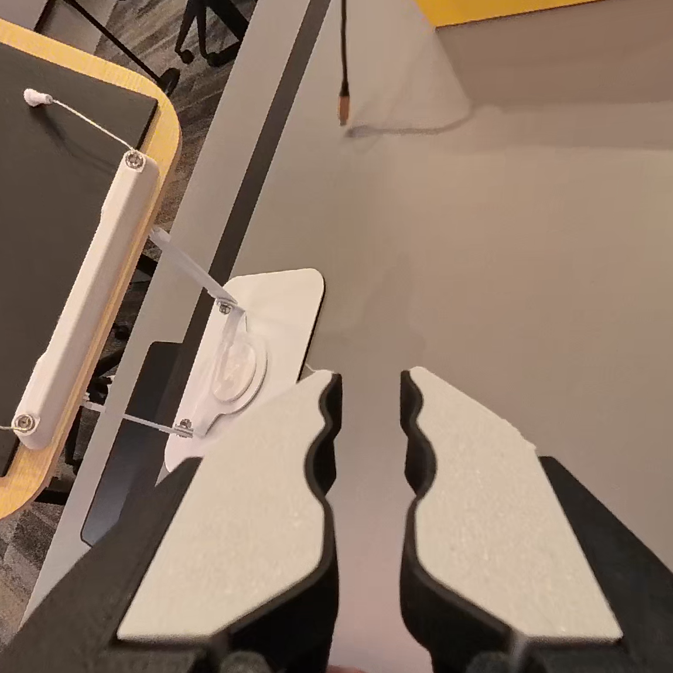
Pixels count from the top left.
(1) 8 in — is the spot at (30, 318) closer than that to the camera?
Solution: no
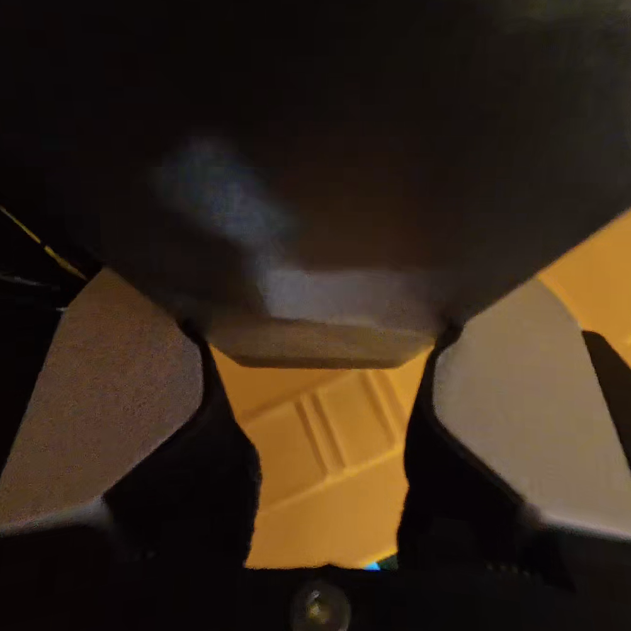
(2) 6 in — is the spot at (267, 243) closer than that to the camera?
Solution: yes
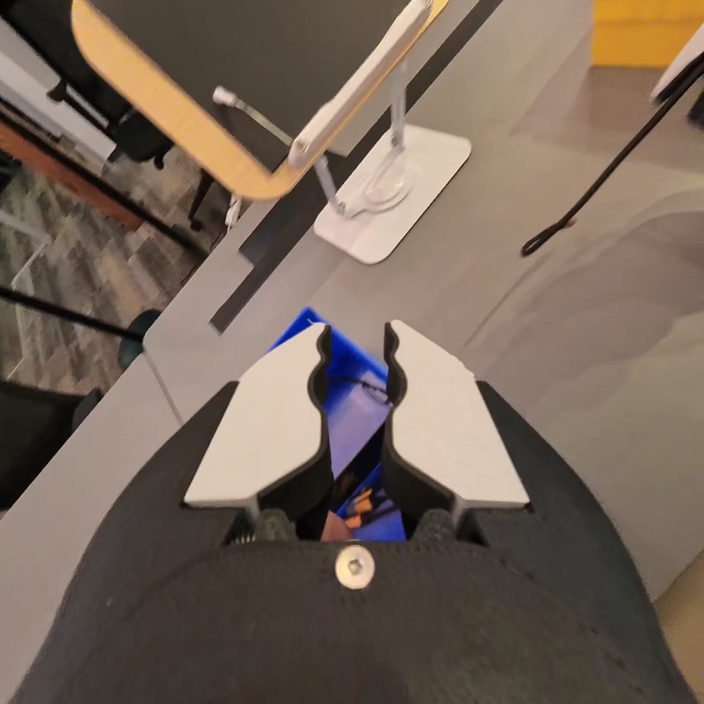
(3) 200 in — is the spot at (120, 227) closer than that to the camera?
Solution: yes
